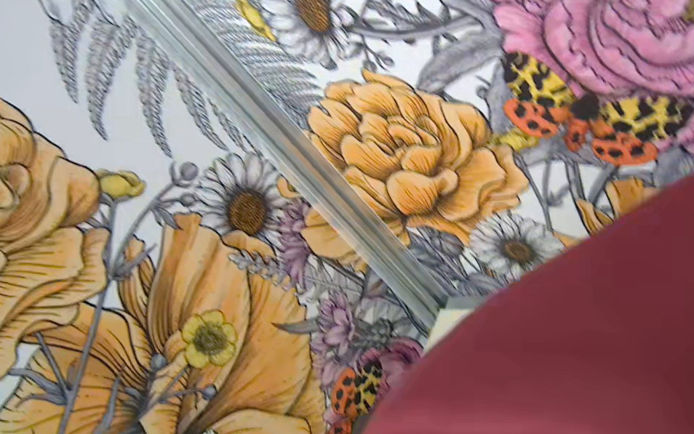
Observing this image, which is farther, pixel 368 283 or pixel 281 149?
pixel 368 283

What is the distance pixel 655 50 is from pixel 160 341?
530 millimetres

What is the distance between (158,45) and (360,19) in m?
0.260

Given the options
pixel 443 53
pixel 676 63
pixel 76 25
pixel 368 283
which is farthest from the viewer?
pixel 368 283

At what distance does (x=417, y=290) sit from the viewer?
0.752 meters

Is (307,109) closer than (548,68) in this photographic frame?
No

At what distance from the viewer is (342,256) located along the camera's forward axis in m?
0.699

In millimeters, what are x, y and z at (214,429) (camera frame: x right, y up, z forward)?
(-139, -211, 575)

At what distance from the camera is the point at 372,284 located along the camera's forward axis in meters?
0.727

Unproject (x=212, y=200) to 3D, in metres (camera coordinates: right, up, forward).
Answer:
(-0.156, 0.021, 0.598)

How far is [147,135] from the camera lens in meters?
0.561

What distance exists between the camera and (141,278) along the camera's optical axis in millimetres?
546

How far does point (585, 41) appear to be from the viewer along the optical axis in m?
0.360

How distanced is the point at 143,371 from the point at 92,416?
0.053 meters

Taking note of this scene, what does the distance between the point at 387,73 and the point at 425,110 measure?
0.180ft

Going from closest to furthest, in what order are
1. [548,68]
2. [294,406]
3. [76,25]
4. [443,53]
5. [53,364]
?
[548,68]
[443,53]
[53,364]
[76,25]
[294,406]

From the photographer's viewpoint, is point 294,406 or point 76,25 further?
point 294,406

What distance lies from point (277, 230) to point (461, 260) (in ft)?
0.838

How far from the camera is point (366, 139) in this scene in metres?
0.593

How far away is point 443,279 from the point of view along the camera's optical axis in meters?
0.741

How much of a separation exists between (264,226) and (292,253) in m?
0.051

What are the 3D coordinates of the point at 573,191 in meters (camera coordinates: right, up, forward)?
(0.235, 0.025, 0.484)

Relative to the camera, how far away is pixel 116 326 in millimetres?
528
